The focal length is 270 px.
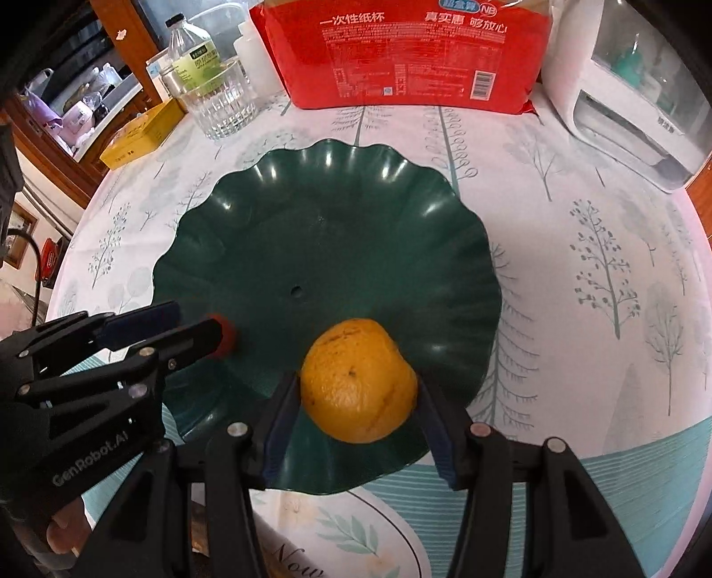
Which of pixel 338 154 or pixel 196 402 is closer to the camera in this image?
pixel 196 402

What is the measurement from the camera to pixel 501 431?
13.5cm

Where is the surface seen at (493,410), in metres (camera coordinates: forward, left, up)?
(0.140, -0.082, -0.062)

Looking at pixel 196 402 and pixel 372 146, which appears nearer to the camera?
pixel 196 402

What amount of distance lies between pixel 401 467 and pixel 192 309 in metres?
0.173

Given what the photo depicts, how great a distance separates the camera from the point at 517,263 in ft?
0.544

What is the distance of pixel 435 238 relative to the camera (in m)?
0.162

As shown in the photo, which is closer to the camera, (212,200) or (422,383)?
(422,383)

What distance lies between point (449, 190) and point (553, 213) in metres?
0.104

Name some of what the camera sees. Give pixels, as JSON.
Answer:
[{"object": "yellow box", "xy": [143, 134]}, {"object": "glass", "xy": [223, 107]}, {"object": "red pack", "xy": [401, 54]}]

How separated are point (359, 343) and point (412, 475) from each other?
0.302 ft

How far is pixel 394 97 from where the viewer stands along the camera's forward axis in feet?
0.740

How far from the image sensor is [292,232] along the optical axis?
0.612 feet

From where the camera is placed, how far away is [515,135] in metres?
0.207

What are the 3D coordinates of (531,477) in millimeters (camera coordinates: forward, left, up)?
(60, -55, -55)

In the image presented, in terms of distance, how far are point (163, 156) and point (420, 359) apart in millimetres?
432

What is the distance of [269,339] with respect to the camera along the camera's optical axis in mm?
165

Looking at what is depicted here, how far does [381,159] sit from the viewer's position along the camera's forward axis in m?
0.178
